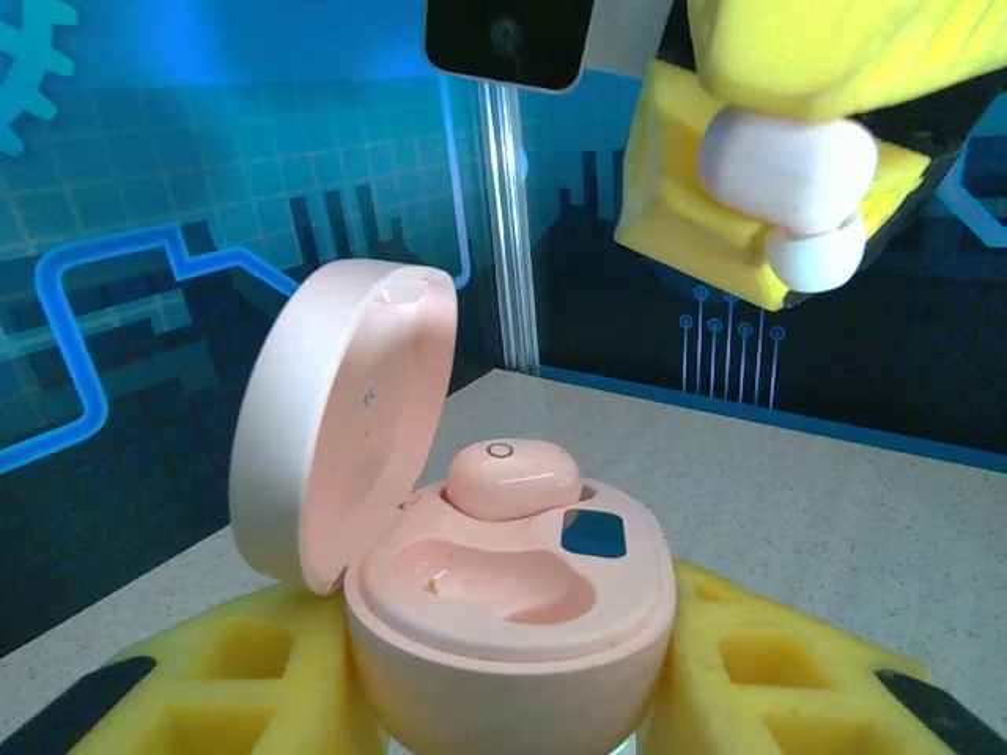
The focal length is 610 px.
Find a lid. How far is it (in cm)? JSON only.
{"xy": [339, 427], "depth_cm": 7.3}
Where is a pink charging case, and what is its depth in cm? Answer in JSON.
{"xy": [504, 631], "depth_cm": 5.8}
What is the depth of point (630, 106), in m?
0.706
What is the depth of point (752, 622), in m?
0.068
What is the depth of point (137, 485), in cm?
54.0
